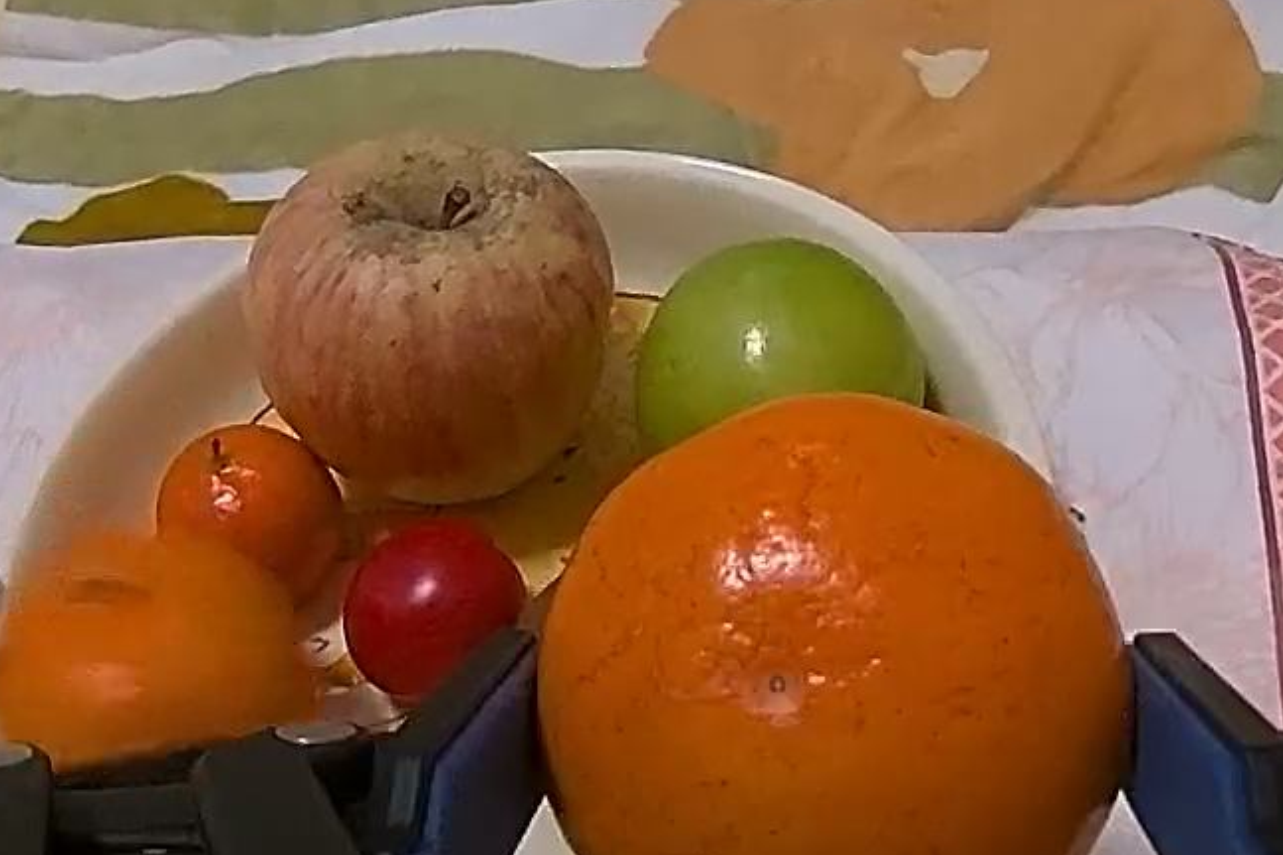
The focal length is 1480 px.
gripper opening for the large reddish apple at pixel (431, 284) - 6.7 centimetres
depth reading for the green apple at pixel (762, 320) - 25.3 centimetres
lens-to-large reddish apple at pixel (431, 284) distance - 24.9 centimetres
